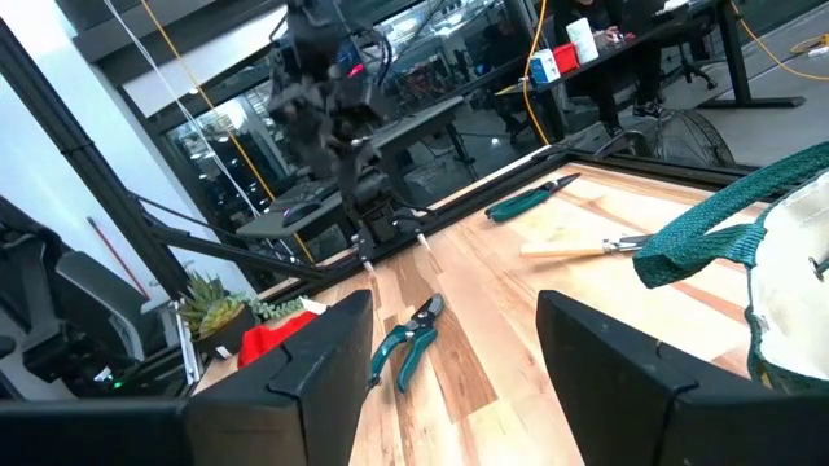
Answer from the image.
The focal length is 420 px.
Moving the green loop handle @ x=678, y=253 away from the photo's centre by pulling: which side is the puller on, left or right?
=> Right.
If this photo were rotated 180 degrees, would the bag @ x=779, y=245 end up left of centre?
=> Yes.
